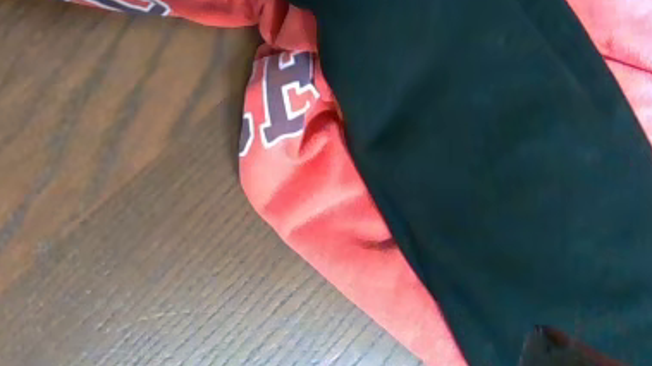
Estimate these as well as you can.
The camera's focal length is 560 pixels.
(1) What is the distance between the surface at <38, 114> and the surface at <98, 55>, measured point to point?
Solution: 1.5 in
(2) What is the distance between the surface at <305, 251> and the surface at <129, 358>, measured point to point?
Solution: 3.6 in
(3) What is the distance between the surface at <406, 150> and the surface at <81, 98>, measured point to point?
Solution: 5.6 in
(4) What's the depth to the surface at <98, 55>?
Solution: 9.3 in
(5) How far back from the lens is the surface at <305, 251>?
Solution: 9.9 in
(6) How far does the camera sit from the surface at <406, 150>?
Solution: 9.3 in
